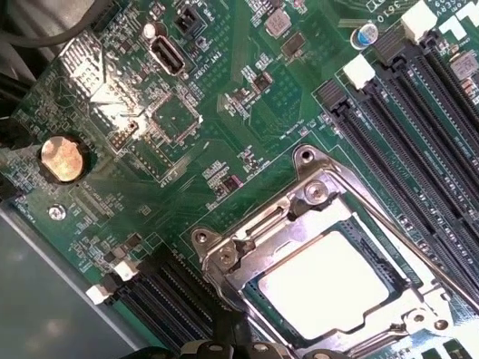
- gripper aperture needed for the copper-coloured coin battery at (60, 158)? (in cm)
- roughly 2.0 cm
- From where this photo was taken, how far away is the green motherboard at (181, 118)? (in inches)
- roughly 5.6 in
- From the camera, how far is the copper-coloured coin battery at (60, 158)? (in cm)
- roughly 15.3 cm
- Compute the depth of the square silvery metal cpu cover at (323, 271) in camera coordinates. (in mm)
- roughly 146 mm
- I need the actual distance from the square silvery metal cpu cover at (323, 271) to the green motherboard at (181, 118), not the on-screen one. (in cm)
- roughly 8.5 cm
